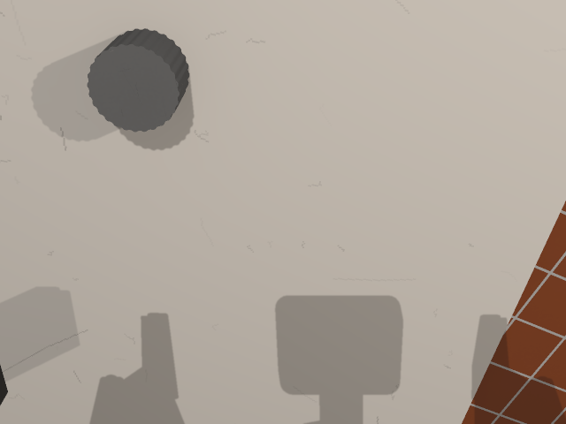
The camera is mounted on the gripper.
Input: What's the left-right separation from the fingertips to the cap?
A. 4.5 centimetres left B. 4.5 centimetres right
Output: A
Input: Work out how far left or right the spot at pixel (424, 268) is from the claw.
A. 3.8 centimetres right B. 3.8 centimetres left
Output: A
Input: Seen from my wrist camera, is the cap above or below my line, and how far (centimeters)?
Output: 1.7 centimetres up
Input: Quick check: fingertips to the cap, along the approach axis, how far?
A. 5.6 centimetres B. 8.6 centimetres
Output: B
Input: Please estimate how far the spot at pixel (292, 326) lies ahead of the gripper tips along its pointing axis.
A. 10.3 centimetres B. 21.4 centimetres C. 14.9 centimetres D. 30.8 centimetres
Output: A
